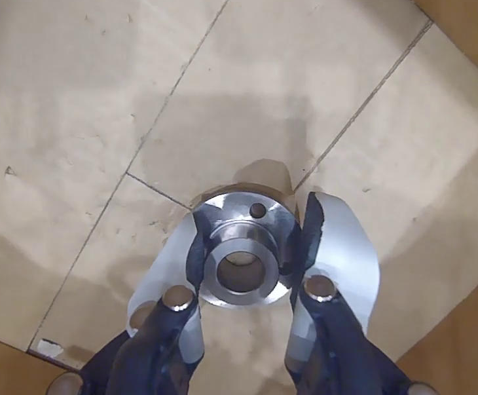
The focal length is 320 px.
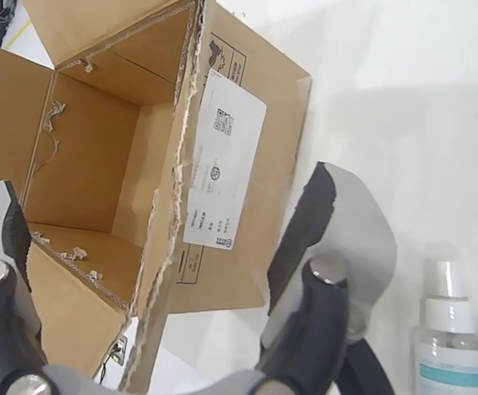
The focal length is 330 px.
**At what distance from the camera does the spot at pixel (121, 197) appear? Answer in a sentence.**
The spot at pixel (121, 197) sits 510 mm from the camera.

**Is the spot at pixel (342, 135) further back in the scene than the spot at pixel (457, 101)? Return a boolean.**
True

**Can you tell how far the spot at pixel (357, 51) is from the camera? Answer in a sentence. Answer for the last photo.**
The camera is separated from the spot at pixel (357, 51) by 320 mm.

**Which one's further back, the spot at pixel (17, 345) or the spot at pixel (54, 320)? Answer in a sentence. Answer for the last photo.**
In terms of distance to the camera, between the spot at pixel (17, 345) and the spot at pixel (54, 320) the larger belongs to the spot at pixel (54, 320).

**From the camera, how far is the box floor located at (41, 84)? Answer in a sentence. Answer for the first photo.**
The camera is separated from the box floor located at (41, 84) by 111 mm.

